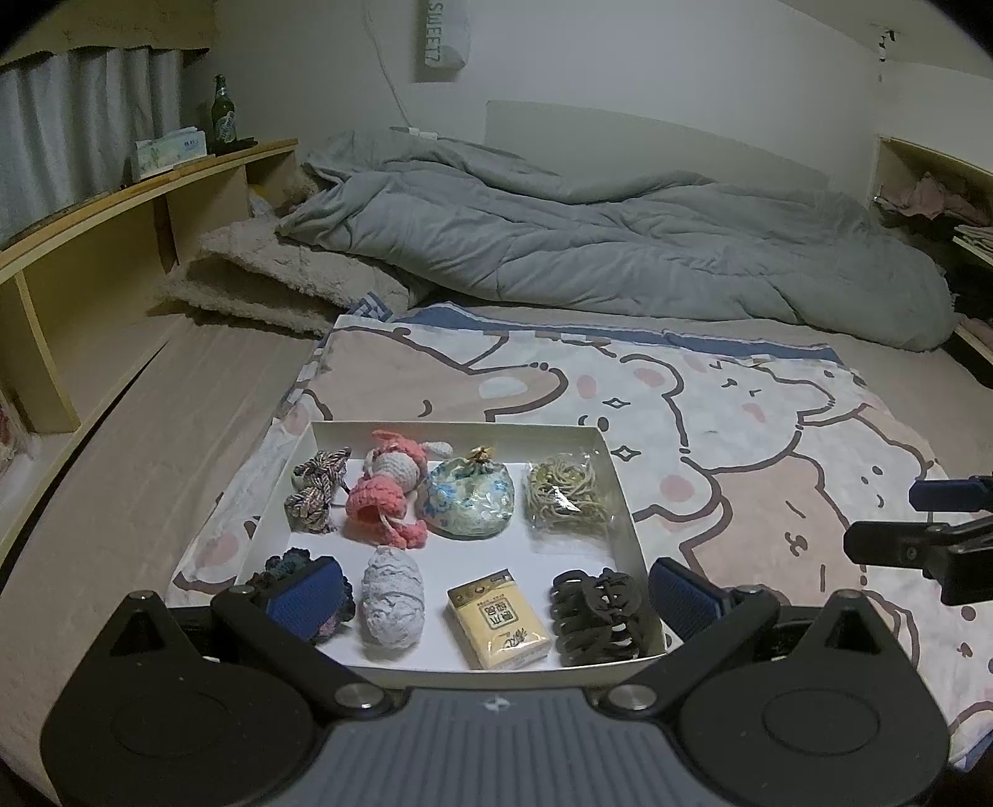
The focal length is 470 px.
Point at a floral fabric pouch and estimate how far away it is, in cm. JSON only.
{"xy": [472, 503], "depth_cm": 41.9}
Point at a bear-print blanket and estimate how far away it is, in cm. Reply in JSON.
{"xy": [714, 435], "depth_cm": 55.9}
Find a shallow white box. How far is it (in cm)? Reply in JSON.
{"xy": [612, 472], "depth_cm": 43.8}
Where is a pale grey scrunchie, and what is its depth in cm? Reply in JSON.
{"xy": [393, 599], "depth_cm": 31.9}
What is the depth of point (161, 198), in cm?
80.4
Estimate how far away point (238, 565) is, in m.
0.35
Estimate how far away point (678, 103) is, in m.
1.00
